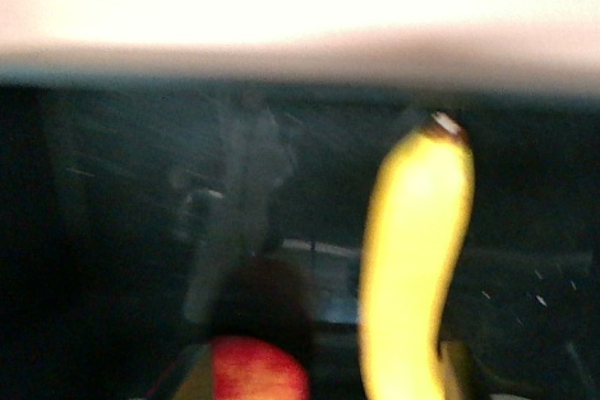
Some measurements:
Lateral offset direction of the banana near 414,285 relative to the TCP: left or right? Right, no doubt.
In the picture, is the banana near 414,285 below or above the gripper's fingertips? The banana near 414,285 appears above the gripper's fingertips in the picture.
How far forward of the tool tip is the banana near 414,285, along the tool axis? 4 centimeters ahead.
